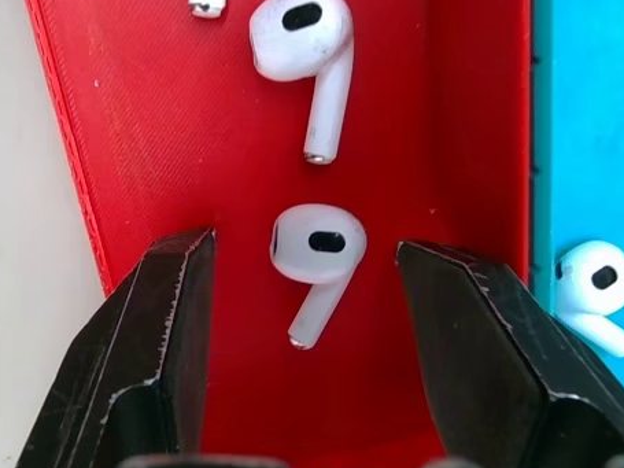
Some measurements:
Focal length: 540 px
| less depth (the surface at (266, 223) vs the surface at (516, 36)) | the surface at (516, 36) |
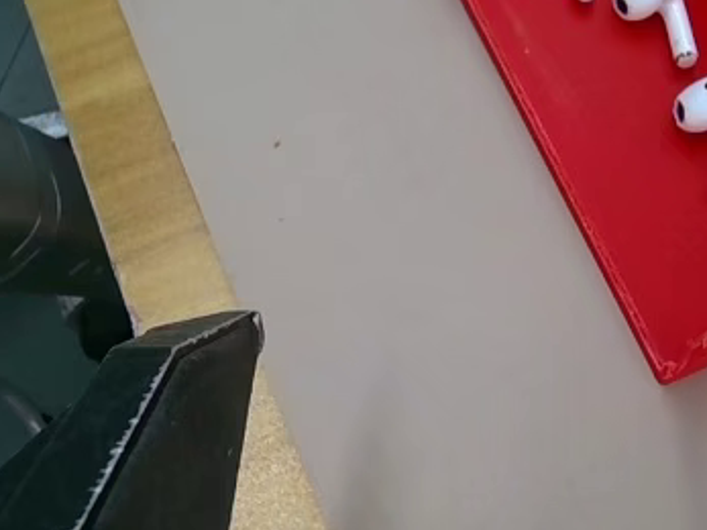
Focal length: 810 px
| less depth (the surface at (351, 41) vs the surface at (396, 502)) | the surface at (396, 502) |
